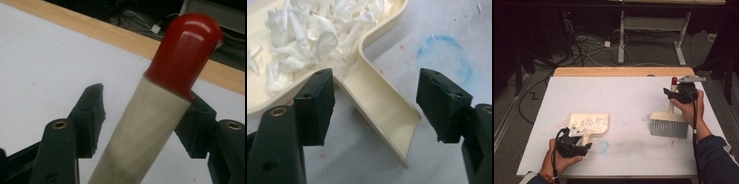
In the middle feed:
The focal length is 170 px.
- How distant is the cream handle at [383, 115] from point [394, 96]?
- 1.7 centimeters
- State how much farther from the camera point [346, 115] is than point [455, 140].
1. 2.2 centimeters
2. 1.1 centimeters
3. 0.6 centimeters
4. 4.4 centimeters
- 4
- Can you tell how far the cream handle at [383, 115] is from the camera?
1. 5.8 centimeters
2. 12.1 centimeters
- 2
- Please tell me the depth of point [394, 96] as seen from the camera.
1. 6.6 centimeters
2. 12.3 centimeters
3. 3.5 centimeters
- 2
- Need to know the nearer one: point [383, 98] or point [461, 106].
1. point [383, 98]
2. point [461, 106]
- 2
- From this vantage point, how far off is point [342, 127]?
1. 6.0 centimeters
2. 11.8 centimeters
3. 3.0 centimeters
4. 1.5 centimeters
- 2
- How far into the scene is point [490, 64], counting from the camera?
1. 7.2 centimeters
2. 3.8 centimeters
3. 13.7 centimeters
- 3
